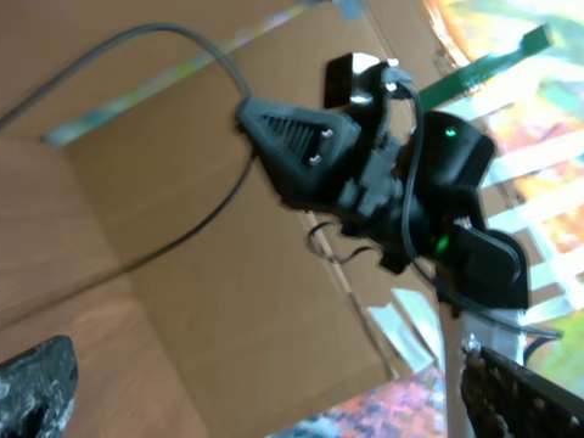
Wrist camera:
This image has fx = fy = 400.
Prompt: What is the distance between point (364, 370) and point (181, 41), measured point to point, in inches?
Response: 30.7

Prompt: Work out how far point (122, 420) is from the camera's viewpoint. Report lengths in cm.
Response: 65.0

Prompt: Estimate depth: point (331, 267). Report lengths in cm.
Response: 87.6

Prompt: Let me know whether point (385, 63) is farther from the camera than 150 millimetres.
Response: yes

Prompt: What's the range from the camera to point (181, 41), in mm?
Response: 739

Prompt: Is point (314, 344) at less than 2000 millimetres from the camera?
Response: yes

